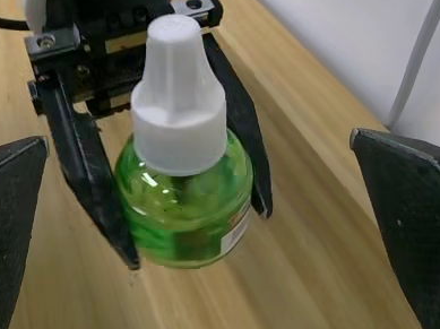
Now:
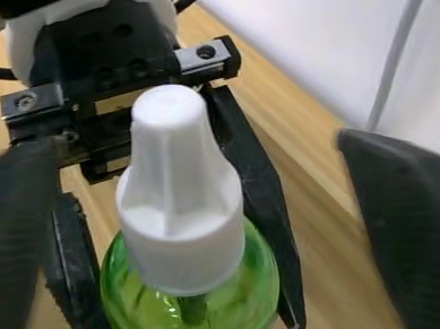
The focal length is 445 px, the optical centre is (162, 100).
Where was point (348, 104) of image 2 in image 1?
[374, 91]
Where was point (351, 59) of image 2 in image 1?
[379, 44]
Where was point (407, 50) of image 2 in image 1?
[436, 39]
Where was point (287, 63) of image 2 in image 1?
[317, 43]
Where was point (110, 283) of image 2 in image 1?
moved
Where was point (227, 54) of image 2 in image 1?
moved
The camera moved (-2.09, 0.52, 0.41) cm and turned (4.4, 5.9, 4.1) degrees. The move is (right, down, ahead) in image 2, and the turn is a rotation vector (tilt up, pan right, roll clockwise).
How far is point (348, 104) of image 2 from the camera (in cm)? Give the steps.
Match in image 1: (374, 91)
Lens distortion: small
Without the rotation = (374, 91) rotated by (-4.4, -5.9, -4.1) degrees = (320, 112)
Disparity in x = 320 - 348 = -28 px
Pixels from centre = 320 - 162 = 158 px
Depth = (focal length · move right - pixels from centre · move ahead) / disparity = (445 · (-2.09) - 158 · 0.41) / (-28) = (-930.05 - 64.78) / (-28) = -994.83 / (-28) = 35.5 cm
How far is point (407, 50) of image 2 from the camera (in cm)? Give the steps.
Match in image 1: (436, 39)
Lens distortion: too large to triangulate
Depth by eye ≈ 28.6 cm
